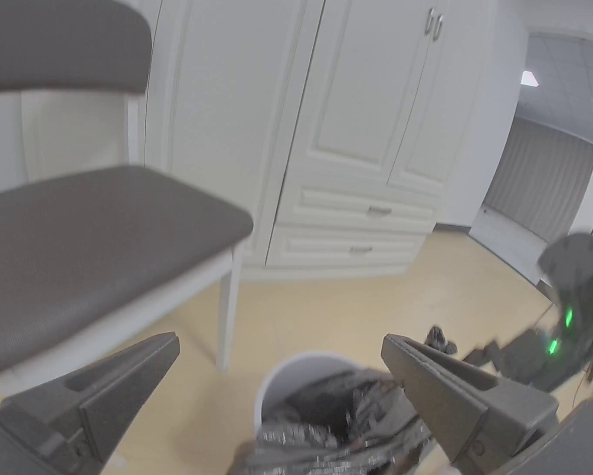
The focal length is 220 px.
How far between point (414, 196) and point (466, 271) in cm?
97.8

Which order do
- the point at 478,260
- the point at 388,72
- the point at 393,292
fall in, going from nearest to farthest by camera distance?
the point at 388,72 → the point at 393,292 → the point at 478,260

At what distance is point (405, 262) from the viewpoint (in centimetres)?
110.0

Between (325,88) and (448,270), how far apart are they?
135.7cm

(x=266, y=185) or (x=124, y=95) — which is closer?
(x=124, y=95)

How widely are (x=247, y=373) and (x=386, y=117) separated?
0.865 metres

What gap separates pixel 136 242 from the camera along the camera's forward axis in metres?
0.204

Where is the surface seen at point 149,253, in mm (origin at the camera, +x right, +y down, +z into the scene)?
(-147, 17, 198)

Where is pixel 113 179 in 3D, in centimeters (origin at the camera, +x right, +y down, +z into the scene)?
(-32.5, -10.2, 31.9)

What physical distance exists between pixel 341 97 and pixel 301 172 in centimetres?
25.3

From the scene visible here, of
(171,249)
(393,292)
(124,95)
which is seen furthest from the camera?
(393,292)

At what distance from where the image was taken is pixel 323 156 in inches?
25.97

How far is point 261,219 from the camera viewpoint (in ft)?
2.331

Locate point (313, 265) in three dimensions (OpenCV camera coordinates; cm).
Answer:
(6.7, 10.9, 89.4)

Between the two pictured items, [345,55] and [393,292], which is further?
[393,292]

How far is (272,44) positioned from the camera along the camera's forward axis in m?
0.446

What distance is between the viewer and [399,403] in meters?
0.283

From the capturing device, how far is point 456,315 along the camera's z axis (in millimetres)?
939

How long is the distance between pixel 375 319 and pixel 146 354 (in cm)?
87.7

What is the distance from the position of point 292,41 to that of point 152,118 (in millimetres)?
409

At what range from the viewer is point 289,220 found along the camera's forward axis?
0.738 metres

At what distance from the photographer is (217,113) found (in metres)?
0.500

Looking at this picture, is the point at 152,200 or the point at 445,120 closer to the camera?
the point at 152,200
